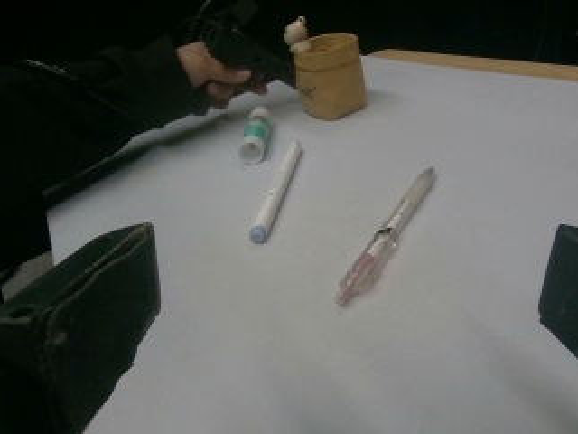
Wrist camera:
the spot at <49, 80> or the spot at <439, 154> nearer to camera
The spot at <439, 154> is closer to the camera.
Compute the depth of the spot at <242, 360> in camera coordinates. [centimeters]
It's roughly 20.9 cm from the lens.
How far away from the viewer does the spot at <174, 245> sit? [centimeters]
Roughly 31.5 cm.
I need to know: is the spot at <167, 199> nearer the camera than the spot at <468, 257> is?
nope
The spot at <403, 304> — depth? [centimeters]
Somewhere near 21.2 cm.
